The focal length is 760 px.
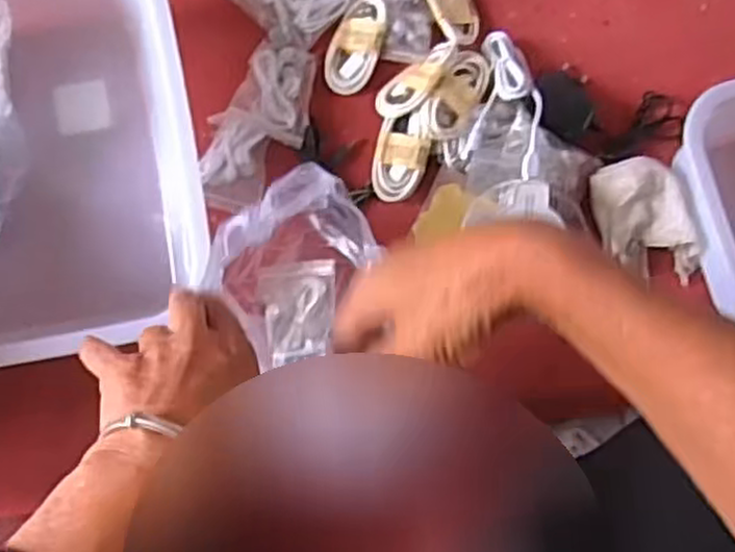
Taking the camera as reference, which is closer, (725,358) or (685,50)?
(725,358)

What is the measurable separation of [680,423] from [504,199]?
0.975 feet

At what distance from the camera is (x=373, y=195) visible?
0.59 meters

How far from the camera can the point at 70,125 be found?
1.902 feet

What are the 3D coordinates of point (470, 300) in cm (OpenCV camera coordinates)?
(4.3, 1.1, 32.6)

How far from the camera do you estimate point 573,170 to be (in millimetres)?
613

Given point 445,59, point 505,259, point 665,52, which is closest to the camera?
point 505,259

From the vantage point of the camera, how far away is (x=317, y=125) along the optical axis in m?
0.60

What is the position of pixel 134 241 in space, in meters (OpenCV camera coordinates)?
(-0.178, -0.026, 0.568)

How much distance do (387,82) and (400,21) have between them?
0.172 feet

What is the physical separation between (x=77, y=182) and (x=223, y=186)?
112mm

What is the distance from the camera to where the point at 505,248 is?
0.32 meters

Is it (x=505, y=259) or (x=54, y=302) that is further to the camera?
(x=54, y=302)

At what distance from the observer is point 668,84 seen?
640mm

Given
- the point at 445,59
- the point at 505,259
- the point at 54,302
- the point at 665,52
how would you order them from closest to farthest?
the point at 505,259
the point at 54,302
the point at 445,59
the point at 665,52

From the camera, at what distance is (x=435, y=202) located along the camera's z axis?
23.19 inches

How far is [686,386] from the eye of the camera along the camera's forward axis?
292 millimetres

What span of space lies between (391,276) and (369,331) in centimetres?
4.0

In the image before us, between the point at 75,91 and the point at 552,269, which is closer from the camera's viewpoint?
the point at 552,269

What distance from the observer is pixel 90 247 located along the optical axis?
0.56 meters

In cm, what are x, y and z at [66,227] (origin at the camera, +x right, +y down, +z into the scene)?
(-22.8, -3.6, 56.1)

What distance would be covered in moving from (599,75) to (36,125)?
454 millimetres

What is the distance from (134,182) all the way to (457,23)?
28.8 cm
